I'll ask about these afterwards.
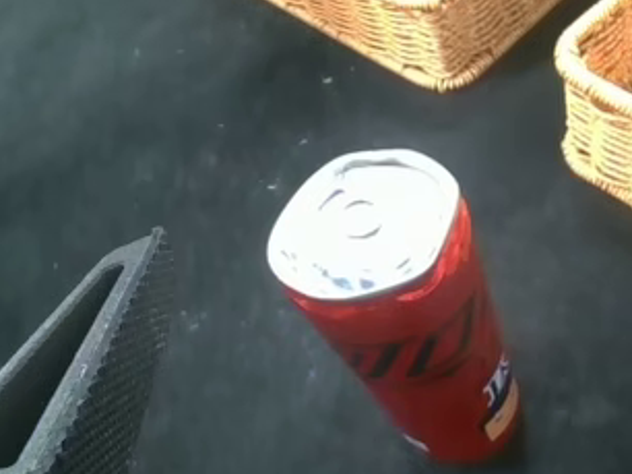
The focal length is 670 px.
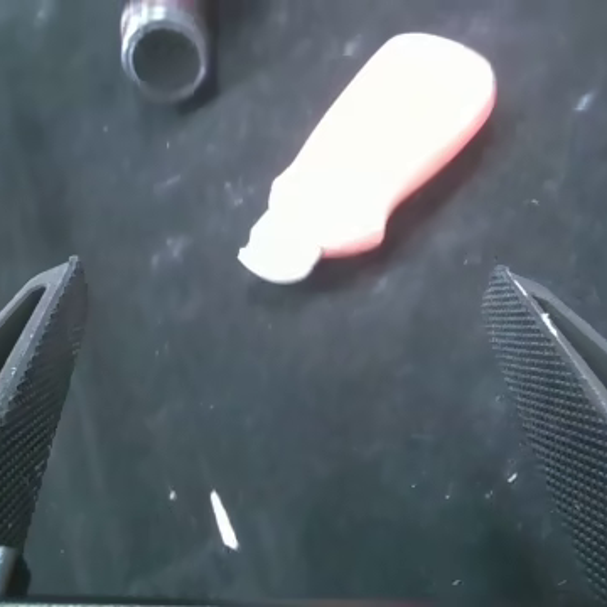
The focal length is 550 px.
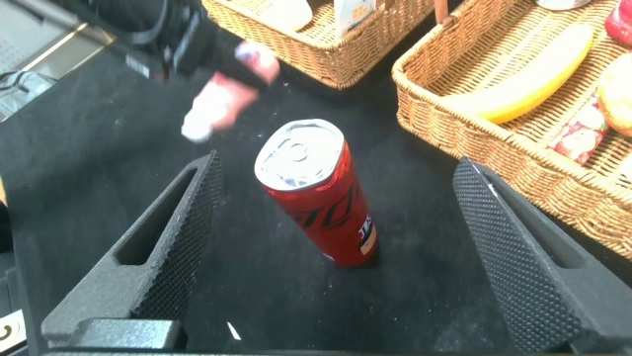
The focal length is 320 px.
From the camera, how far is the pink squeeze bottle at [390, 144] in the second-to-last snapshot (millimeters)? 216
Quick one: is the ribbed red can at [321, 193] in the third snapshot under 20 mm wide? no
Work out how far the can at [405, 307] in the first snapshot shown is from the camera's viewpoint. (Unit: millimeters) 187
